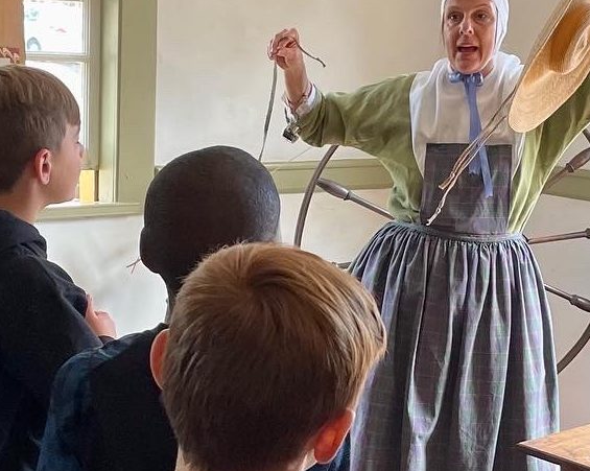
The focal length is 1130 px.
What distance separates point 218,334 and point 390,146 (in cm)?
170

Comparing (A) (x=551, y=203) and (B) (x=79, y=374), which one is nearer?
(B) (x=79, y=374)

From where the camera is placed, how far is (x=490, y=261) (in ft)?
7.77

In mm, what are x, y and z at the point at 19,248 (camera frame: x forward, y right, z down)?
(1536, -374, 17)

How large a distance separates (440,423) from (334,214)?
127 centimetres

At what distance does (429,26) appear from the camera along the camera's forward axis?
3.73 meters

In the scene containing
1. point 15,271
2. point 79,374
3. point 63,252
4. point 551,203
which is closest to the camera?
point 79,374

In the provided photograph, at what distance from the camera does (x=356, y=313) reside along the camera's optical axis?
2.88ft

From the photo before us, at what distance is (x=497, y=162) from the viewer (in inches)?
93.1

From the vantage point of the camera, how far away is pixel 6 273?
1509 mm

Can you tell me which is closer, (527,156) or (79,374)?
(79,374)

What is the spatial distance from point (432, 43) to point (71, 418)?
9.10 ft

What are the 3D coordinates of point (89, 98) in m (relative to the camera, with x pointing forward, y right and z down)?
(3.12, -0.56, -0.37)

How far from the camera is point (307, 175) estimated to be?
346 cm

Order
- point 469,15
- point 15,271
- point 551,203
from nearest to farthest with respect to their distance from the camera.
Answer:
1. point 15,271
2. point 469,15
3. point 551,203

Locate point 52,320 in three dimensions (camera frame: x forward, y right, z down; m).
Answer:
(1.47, -0.32, 0.11)

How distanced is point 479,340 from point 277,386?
1.58 meters

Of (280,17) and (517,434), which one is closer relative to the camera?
(517,434)

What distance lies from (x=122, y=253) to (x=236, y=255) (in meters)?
2.26

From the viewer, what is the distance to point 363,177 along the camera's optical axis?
362cm

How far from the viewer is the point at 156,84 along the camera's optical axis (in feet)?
10.2

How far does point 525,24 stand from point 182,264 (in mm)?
2657

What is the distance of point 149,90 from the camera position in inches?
122
